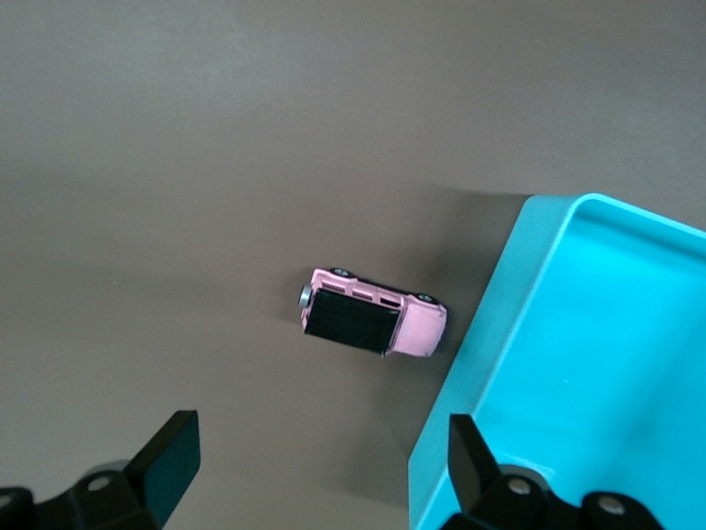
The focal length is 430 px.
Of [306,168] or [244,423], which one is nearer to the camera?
[306,168]

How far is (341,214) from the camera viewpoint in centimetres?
36.4

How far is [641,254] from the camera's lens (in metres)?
0.367

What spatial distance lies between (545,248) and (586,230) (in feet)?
0.429

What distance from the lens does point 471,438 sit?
128 mm

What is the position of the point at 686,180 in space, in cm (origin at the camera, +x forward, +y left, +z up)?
(35.3, -27.7, 7.2)

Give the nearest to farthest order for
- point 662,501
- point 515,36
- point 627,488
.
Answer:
point 515,36 → point 662,501 → point 627,488

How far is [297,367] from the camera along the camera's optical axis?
402 mm

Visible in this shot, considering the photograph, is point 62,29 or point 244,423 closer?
point 62,29

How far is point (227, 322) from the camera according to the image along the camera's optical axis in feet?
1.280

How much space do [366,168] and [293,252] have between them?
95 millimetres

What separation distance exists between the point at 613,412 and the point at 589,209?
0.689ft

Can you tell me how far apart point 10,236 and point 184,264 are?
0.503 feet

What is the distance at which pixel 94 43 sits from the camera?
0.329 meters

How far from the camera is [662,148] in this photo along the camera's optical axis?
347 mm

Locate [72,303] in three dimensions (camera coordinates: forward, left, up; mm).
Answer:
(386, 258, -33)

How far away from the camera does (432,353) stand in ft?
1.304
